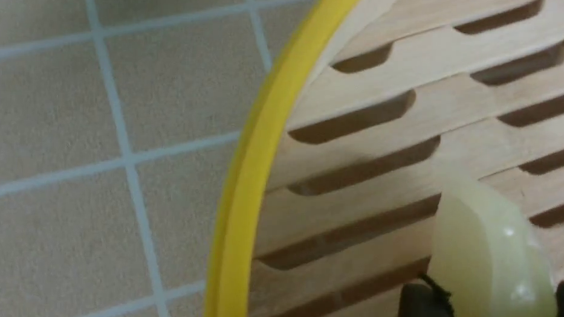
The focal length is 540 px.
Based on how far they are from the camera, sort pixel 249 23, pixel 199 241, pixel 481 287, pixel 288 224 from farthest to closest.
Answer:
1. pixel 249 23
2. pixel 199 241
3. pixel 288 224
4. pixel 481 287

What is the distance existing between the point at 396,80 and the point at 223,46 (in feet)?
0.189

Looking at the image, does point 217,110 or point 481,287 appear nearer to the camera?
point 481,287

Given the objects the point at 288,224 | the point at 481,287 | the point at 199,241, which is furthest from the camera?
the point at 199,241

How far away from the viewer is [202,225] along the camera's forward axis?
0.158 m

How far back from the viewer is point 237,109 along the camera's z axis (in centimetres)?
17.1

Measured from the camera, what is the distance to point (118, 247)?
153 millimetres

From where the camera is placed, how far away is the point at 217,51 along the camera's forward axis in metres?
0.176

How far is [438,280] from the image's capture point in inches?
4.63

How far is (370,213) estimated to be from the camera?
14.0cm

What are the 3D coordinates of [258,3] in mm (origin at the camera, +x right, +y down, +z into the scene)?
(-8, -51, 183)

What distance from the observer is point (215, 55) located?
17.5 cm

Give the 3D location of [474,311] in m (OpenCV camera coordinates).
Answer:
(0.039, 0.031, 0.109)

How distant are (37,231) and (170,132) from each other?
0.047m

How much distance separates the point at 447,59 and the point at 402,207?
0.151 ft

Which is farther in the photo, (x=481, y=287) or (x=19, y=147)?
(x=19, y=147)

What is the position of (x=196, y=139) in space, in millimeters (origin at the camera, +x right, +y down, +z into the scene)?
(-26, -6, 166)

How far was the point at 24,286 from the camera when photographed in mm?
146

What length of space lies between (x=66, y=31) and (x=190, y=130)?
49 millimetres

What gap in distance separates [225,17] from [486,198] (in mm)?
102

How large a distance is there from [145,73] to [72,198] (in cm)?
4.4

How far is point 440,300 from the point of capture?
0.338 ft

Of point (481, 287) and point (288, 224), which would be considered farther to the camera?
point (288, 224)
